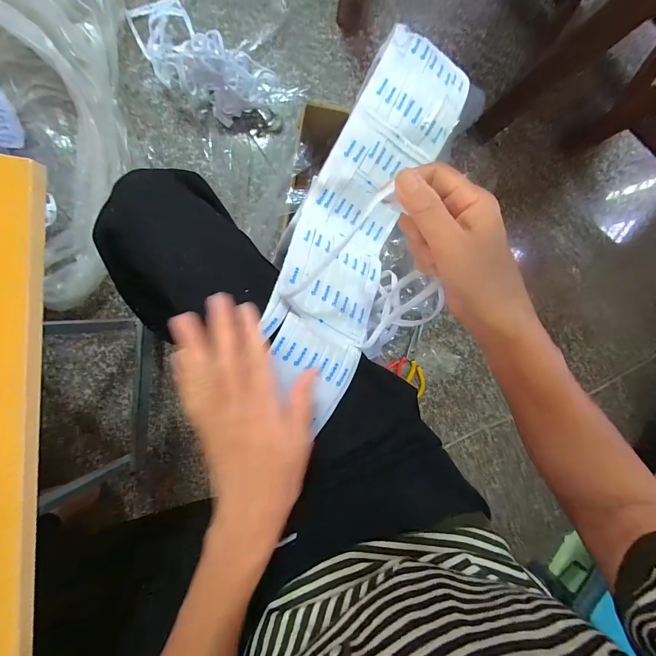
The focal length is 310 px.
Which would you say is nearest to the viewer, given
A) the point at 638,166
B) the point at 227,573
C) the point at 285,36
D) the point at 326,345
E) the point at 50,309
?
the point at 227,573

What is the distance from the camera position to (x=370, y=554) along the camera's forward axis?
0.266m

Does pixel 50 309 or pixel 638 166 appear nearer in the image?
pixel 50 309

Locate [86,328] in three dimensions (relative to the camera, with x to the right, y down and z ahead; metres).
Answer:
(-0.525, 0.001, 0.681)

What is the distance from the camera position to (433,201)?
0.681 feet

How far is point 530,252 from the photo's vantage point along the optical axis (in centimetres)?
88.9

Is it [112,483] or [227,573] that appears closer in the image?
[227,573]

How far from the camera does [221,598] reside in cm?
22.2

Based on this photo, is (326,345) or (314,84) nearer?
(326,345)

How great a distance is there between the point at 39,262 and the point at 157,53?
70.4cm

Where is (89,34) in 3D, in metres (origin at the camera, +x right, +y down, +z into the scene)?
(-0.455, -0.561, 0.598)

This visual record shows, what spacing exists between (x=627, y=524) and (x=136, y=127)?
3.347 ft

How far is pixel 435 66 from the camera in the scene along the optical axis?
361 millimetres

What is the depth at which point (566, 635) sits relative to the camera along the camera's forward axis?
17.1 centimetres

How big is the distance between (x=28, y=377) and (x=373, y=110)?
39.5 centimetres

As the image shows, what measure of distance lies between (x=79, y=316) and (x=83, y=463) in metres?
0.350

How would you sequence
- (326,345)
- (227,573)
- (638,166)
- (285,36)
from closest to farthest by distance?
(227,573) < (326,345) < (285,36) < (638,166)

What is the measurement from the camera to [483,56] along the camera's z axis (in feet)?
2.396

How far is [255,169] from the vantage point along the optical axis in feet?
2.225

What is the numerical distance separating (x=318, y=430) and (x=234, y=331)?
15.0 centimetres

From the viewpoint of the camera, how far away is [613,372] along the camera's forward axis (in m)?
0.815

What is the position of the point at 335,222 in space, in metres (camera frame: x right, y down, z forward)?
(0.009, -0.128, 0.382)

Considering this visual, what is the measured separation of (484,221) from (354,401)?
231mm
